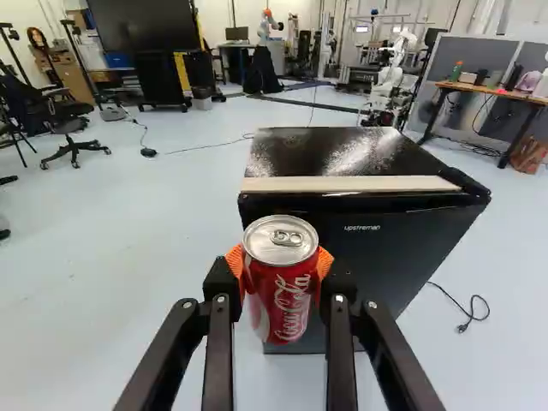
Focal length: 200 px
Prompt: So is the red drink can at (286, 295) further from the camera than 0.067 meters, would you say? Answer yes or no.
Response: Yes.

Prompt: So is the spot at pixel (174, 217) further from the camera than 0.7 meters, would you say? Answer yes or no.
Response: Yes.

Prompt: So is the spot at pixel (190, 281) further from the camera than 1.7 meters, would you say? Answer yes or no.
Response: No.

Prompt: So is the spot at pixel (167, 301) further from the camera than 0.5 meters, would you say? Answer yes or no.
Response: Yes.

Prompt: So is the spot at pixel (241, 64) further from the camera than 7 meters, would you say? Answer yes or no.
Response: No.

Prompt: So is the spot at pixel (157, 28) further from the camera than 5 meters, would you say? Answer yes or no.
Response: No.

